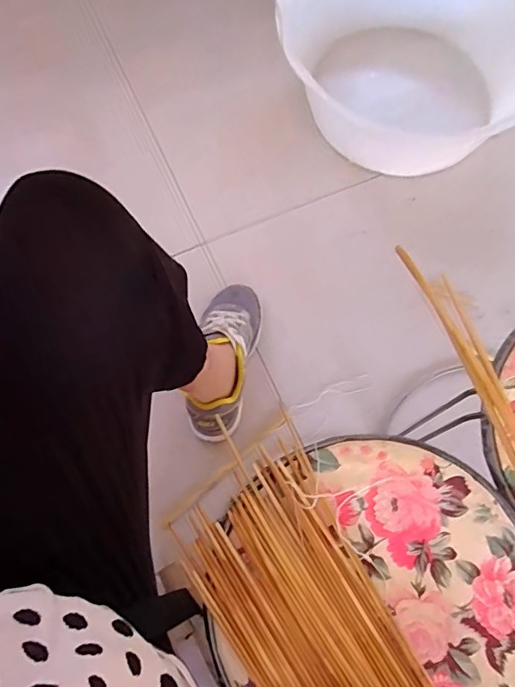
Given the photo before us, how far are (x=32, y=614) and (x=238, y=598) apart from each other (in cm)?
16.1

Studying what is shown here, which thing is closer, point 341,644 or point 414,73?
point 341,644

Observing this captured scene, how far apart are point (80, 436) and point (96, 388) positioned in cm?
4.6

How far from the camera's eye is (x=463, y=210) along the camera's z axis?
2.980ft

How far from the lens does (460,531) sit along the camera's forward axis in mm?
398

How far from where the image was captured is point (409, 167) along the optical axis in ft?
3.034

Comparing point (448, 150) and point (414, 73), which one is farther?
point (414, 73)

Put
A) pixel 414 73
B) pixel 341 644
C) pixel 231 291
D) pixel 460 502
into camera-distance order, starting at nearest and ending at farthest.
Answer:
pixel 341 644 → pixel 460 502 → pixel 231 291 → pixel 414 73

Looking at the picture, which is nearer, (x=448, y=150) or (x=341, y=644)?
(x=341, y=644)

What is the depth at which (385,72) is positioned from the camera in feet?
3.284

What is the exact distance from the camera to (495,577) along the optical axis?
38.3 cm

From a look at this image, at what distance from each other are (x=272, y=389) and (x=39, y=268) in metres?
0.473

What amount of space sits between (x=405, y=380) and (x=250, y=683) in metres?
0.531

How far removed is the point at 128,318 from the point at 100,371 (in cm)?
5.3

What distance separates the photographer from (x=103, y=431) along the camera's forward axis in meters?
0.426

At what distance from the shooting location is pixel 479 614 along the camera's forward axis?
1.222 feet

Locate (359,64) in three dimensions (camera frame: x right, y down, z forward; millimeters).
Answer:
(190, -502, 1008)

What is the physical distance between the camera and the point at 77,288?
15.04 inches

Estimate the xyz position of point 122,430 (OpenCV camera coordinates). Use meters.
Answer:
(-0.123, 0.083, 0.433)

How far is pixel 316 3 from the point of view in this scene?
0.990 metres

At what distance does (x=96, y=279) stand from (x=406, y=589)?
357mm

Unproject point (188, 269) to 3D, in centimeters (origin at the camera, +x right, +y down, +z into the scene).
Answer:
(-11.6, -11.4, 84.8)

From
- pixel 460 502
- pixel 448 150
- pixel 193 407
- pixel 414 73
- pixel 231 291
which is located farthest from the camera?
pixel 414 73
